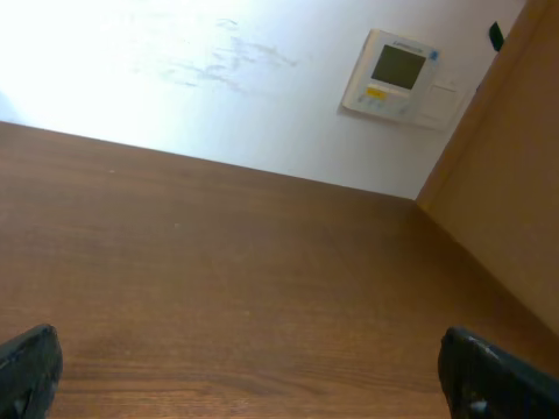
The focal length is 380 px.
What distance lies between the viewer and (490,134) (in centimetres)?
67.5

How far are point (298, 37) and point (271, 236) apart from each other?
312 millimetres

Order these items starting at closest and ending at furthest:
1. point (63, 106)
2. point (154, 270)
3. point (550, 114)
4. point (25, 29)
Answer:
1. point (154, 270)
2. point (25, 29)
3. point (63, 106)
4. point (550, 114)

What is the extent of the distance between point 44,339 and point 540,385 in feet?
0.333

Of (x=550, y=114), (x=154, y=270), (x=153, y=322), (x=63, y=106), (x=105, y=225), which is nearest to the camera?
(x=153, y=322)

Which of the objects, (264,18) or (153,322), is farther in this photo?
(264,18)

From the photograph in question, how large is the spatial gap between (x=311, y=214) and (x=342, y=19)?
301 millimetres

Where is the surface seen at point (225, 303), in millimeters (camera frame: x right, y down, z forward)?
(-51, 88, 353)

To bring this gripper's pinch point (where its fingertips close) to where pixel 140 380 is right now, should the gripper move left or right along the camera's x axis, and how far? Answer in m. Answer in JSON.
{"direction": "left", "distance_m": 0.090}

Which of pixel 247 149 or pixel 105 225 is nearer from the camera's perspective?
pixel 105 225

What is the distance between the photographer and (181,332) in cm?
30.6

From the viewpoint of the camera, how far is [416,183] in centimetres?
77.9

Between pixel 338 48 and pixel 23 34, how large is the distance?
452mm

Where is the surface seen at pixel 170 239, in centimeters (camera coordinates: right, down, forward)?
(-12.1, 3.3, 41.0)

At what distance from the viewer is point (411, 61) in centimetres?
64.3

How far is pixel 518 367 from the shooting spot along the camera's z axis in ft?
0.243

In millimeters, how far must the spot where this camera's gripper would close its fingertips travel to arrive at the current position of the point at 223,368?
220

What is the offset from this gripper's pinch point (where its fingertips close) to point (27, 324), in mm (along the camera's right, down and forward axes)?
(-178, 51, 168)

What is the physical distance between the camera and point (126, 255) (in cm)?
36.2

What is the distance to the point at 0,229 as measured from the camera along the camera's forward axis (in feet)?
1.089

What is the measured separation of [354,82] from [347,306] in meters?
0.387

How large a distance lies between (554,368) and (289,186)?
0.412 metres

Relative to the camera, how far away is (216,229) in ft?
1.491

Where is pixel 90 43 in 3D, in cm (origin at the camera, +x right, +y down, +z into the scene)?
(-26.3, -23.1, 50.0)

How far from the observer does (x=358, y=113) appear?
0.667 metres

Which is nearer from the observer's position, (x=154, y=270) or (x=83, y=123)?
(x=154, y=270)

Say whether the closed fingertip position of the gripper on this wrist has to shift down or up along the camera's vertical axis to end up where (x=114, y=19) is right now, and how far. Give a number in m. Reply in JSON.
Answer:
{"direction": "up", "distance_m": 0.295}
